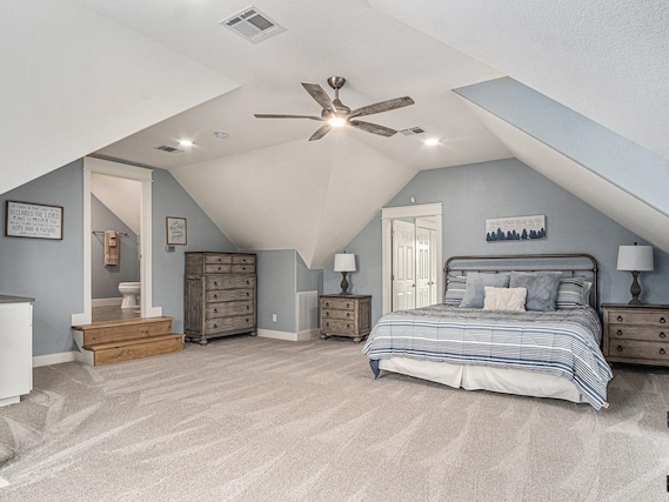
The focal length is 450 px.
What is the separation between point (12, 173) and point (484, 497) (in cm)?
367

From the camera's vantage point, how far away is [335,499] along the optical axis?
2180mm

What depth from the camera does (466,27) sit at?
1.83m

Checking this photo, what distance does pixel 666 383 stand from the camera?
4.13 meters

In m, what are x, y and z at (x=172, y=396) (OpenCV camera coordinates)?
(-1.40, 1.26, 3.88)

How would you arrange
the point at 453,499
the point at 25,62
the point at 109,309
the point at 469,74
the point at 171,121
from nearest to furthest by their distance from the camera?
the point at 453,499 < the point at 25,62 < the point at 469,74 < the point at 171,121 < the point at 109,309

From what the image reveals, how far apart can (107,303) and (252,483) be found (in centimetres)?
789

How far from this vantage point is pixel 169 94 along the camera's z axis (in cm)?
344

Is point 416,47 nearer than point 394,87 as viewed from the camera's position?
Yes

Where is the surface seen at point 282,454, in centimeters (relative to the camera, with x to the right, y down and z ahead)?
(-31, 122, 268)

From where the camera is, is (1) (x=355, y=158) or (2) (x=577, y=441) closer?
(2) (x=577, y=441)

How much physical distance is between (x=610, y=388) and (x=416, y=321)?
6.06 ft

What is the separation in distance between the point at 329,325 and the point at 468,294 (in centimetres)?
229

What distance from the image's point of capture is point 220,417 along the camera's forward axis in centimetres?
334

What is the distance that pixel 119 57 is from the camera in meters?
2.98

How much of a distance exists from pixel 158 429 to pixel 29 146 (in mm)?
2169

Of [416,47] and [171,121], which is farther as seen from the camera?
[171,121]

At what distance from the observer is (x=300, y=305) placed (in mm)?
6909

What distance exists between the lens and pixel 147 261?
6.31m

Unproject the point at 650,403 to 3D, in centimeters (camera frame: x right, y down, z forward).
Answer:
(255, 123, 356)

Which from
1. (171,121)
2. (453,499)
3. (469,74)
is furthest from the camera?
(171,121)

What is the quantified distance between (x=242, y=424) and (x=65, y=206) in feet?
12.4

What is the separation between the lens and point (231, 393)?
3989 millimetres
